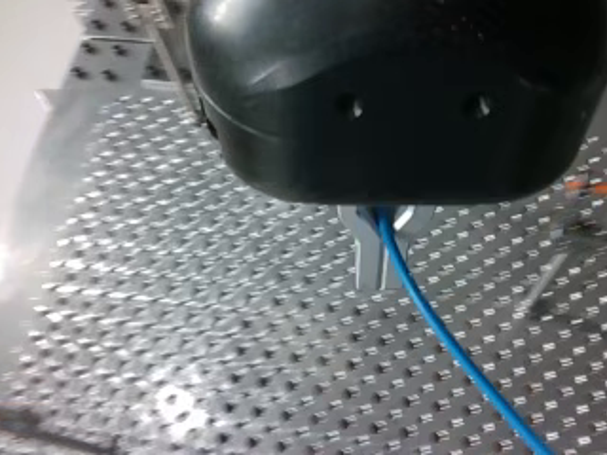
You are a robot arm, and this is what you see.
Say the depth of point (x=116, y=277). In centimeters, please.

Looks like 45.0 cm.

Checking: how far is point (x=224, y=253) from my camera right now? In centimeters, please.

Maybe 44.9 cm.

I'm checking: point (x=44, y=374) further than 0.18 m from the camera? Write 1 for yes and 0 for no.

1

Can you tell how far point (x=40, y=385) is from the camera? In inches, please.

Roughly 16.4 in.

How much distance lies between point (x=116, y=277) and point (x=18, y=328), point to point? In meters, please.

Straight line: 0.079 m.

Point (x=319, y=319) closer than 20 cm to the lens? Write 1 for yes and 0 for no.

0

